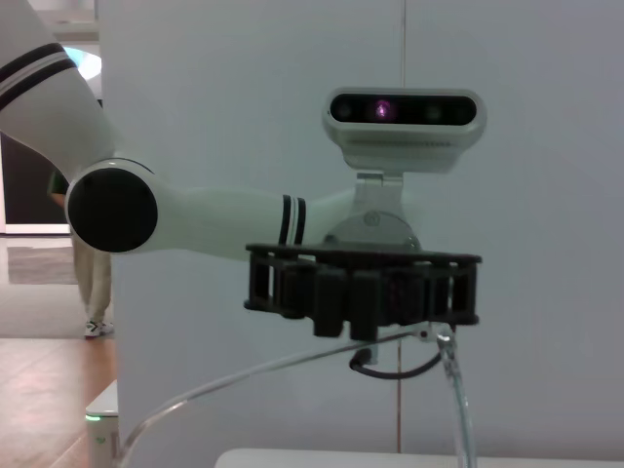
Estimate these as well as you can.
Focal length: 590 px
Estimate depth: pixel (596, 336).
It's roughly 76.7 cm from the lens.

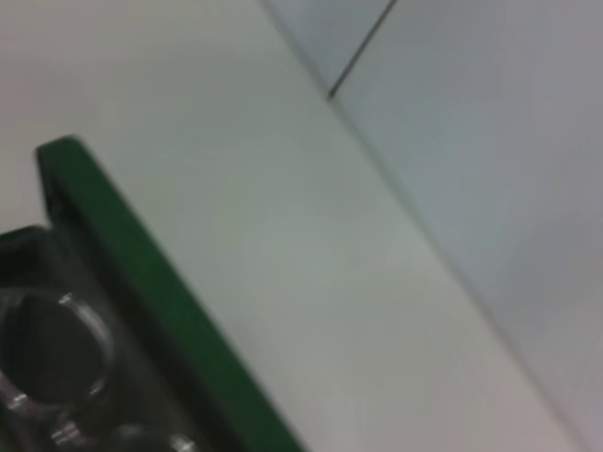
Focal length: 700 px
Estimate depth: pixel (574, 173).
It's roughly 35.0 cm from the lens.

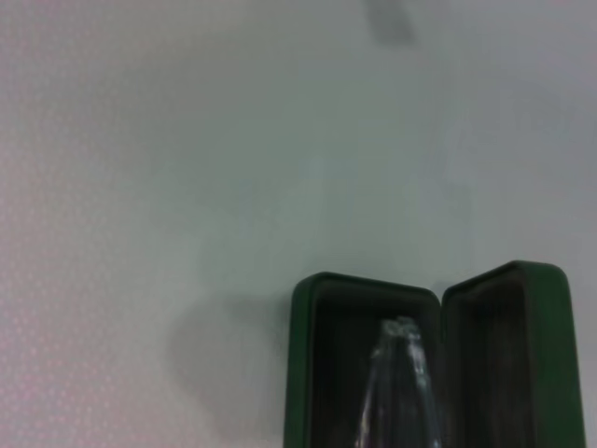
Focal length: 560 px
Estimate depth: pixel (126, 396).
It's roughly 19.2 cm from the lens.

